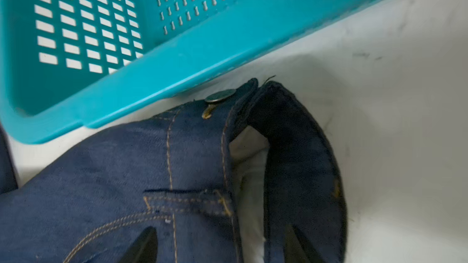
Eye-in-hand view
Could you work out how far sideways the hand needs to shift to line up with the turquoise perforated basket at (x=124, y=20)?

81mm left.

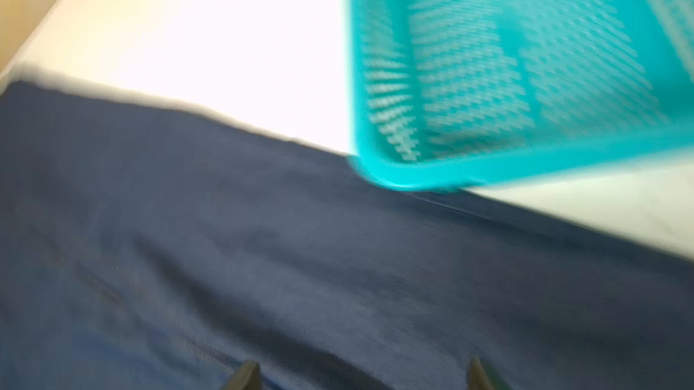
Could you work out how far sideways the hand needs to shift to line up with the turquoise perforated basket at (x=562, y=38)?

177mm right.

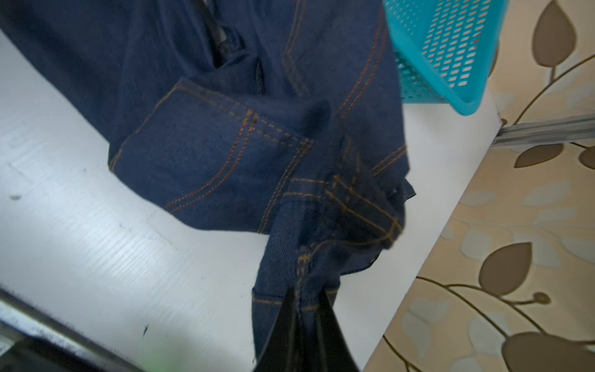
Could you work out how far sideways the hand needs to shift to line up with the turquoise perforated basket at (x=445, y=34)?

217mm right.

